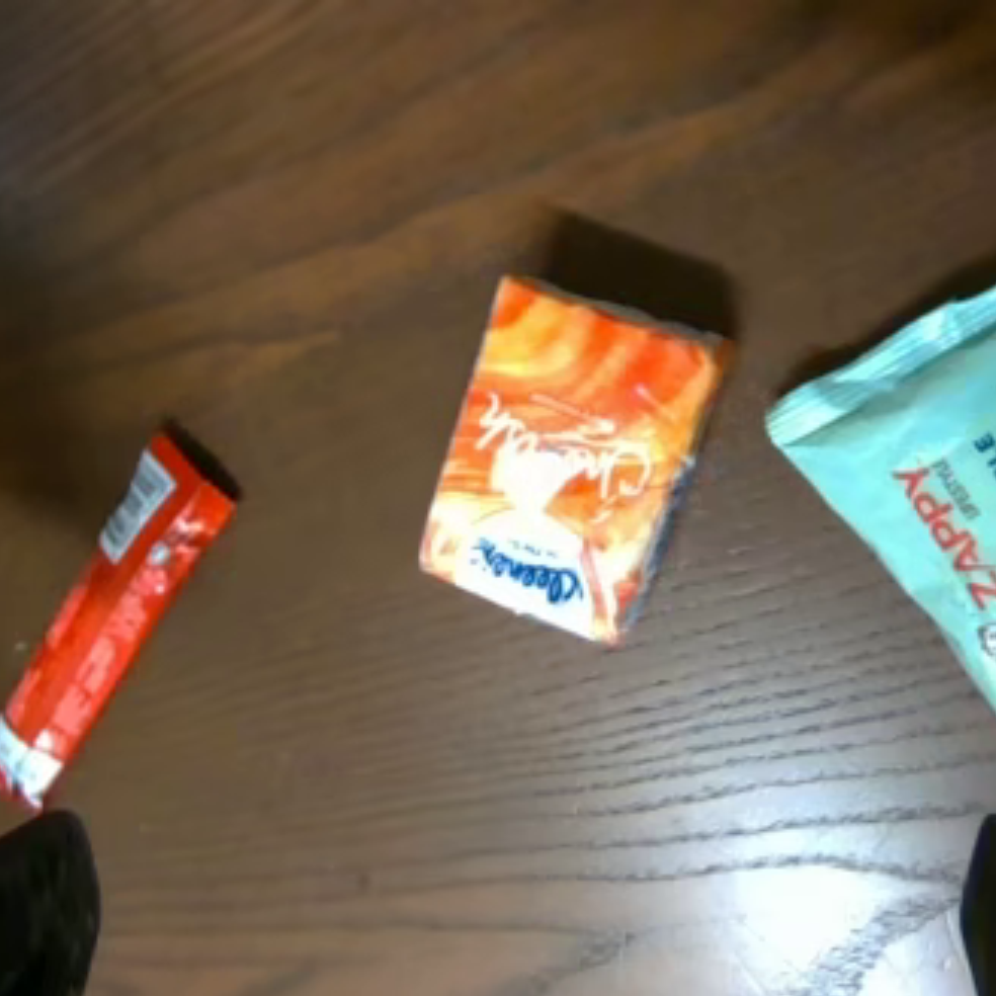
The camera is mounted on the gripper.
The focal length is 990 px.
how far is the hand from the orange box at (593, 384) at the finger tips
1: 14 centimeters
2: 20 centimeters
1
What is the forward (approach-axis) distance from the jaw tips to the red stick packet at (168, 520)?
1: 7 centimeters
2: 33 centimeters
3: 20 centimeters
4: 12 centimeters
3
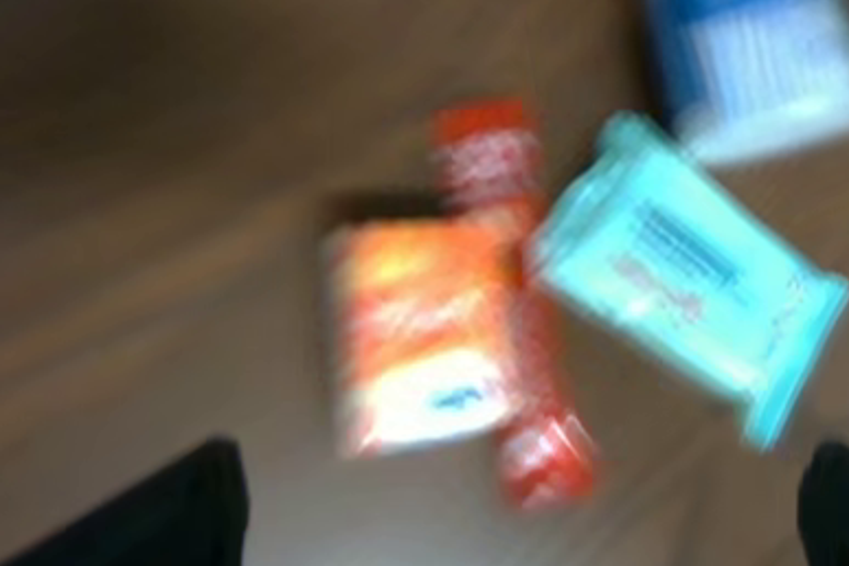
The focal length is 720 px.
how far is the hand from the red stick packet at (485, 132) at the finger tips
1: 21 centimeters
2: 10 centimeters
1
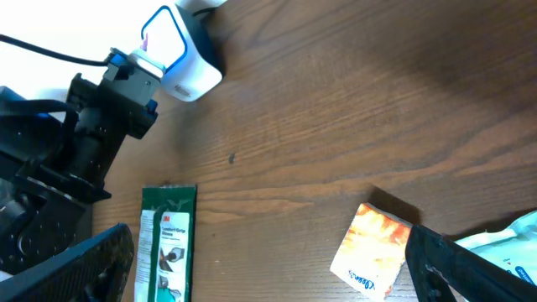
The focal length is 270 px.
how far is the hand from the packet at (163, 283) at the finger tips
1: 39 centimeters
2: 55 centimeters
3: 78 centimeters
1
